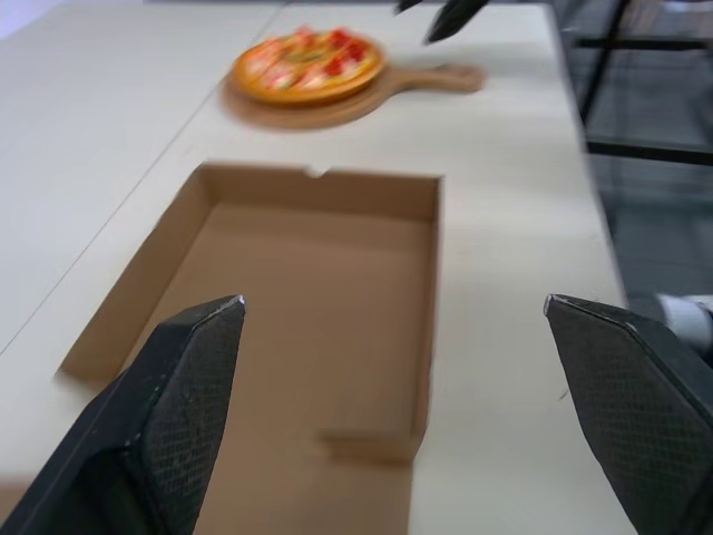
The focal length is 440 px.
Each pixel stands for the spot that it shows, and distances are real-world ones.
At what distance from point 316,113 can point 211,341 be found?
0.411 m

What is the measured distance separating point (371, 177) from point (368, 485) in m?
0.194

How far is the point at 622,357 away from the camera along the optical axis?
0.073 meters

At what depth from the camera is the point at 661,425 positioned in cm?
6.3

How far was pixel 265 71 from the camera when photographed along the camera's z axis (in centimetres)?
46.8

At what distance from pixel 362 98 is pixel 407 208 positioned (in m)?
0.196

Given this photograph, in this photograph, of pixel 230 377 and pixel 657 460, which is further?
pixel 230 377

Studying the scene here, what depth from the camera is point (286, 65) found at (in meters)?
0.473

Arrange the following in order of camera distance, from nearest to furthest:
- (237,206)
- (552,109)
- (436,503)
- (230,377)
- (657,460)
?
(657,460), (230,377), (436,503), (237,206), (552,109)

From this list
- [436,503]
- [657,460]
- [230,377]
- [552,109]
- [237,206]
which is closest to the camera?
[657,460]

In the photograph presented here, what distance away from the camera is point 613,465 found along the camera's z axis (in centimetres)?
7.5

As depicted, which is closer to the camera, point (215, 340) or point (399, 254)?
point (215, 340)

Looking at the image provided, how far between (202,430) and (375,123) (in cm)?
41.6

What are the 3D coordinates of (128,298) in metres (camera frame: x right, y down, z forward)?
(-0.148, 0.018, 0.279)

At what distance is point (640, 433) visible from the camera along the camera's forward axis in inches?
2.66

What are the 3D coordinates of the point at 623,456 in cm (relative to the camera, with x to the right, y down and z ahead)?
(4.4, 3.1, 7.2)

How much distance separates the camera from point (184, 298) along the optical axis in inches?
11.75

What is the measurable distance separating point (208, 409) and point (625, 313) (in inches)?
3.01

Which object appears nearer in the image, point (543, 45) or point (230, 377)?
point (230, 377)

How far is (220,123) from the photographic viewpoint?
1.542ft

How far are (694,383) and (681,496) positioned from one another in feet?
0.051

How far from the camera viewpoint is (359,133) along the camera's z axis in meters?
0.437

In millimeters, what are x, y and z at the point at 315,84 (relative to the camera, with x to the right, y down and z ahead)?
(-45, -190, 446)
